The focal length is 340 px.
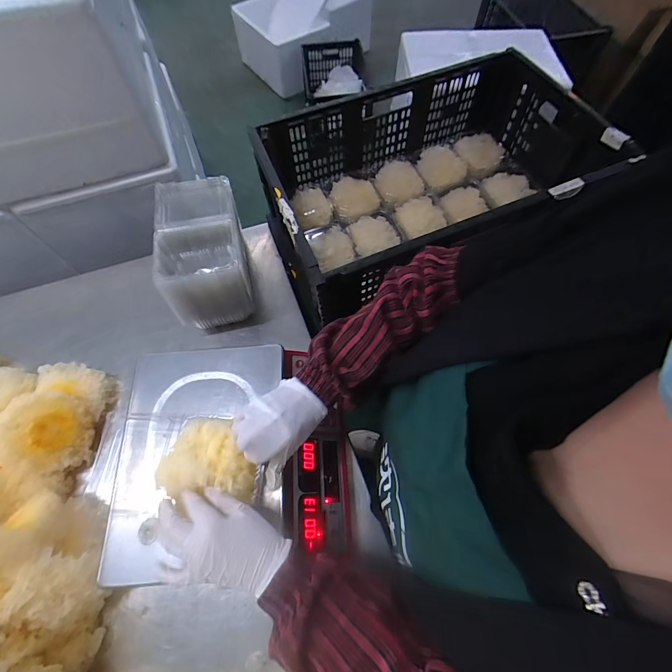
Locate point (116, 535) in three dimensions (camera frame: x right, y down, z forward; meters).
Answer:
(-0.269, 0.245, 0.422)

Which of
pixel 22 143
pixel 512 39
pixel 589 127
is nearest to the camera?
pixel 589 127

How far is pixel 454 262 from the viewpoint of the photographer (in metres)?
0.397

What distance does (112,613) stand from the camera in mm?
479

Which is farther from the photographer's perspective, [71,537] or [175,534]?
[71,537]

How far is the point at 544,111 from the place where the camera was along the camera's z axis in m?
0.717

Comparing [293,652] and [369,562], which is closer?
[293,652]

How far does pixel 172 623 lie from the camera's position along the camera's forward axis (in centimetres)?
47.1

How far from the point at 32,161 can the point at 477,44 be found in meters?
1.696

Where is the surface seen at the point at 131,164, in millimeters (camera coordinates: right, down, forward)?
(-501, -420, 846)

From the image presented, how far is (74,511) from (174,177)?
2.552 ft

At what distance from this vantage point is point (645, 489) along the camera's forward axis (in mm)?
177

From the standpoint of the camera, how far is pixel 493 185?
2.621 ft

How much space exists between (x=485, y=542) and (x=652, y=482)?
96mm

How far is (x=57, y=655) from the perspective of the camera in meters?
0.424

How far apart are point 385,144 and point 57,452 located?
878 mm

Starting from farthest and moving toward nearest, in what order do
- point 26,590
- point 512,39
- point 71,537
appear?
point 512,39
point 71,537
point 26,590

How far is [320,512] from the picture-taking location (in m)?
0.476

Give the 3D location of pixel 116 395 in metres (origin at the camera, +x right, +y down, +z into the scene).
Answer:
(-0.389, 0.106, 0.610)

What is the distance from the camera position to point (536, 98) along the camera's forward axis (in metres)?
0.712

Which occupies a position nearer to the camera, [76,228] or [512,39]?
[76,228]

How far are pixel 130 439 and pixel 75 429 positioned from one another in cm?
14.2

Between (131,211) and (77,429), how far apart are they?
66.8cm
